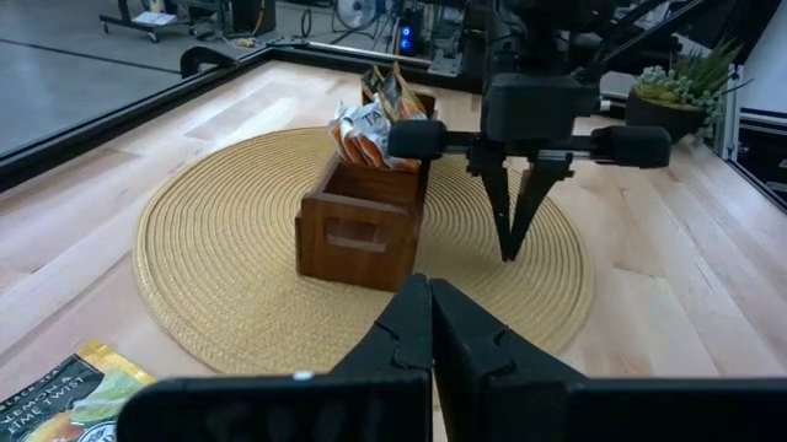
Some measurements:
the yellow-green packet near column 74, row 387 side-to-side offset relative to the gripper:
Left 17.3cm
wrist frame vert delta from the tool axis to the yellow-green packet near column 74, row 387:
Down 9.0cm
the brown wooden tray near column 363, row 215 side relative to gripper (left/right):
Left
